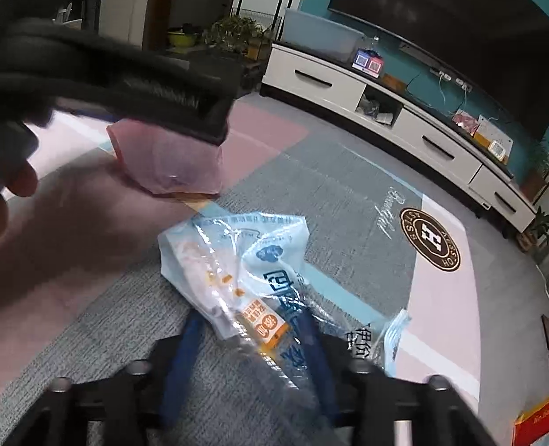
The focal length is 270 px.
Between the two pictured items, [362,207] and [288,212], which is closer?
[288,212]

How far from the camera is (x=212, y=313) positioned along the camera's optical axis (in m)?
0.108

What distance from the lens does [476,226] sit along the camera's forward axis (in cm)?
130.4

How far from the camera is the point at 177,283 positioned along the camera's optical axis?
116 mm

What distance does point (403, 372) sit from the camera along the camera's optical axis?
0.126 m

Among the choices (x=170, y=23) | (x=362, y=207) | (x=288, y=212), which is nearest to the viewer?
(x=288, y=212)

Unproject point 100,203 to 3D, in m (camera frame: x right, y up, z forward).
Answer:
(-0.112, 0.015, 0.151)

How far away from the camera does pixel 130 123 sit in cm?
15.1

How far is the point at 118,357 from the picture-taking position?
0.309 ft

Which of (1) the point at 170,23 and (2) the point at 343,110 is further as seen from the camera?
(1) the point at 170,23

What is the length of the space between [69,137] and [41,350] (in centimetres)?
19.8

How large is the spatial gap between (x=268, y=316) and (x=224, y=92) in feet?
0.298

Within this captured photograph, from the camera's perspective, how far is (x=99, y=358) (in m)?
0.090

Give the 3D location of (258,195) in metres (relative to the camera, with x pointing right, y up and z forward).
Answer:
(-0.011, 0.020, 0.197)

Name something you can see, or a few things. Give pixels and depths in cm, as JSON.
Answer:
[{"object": "pink bag", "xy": [175, 162], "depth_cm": 16.0}]

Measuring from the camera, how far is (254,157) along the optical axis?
0.764 feet

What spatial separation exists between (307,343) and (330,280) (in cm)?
6.6

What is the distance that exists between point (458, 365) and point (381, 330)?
0.075 metres
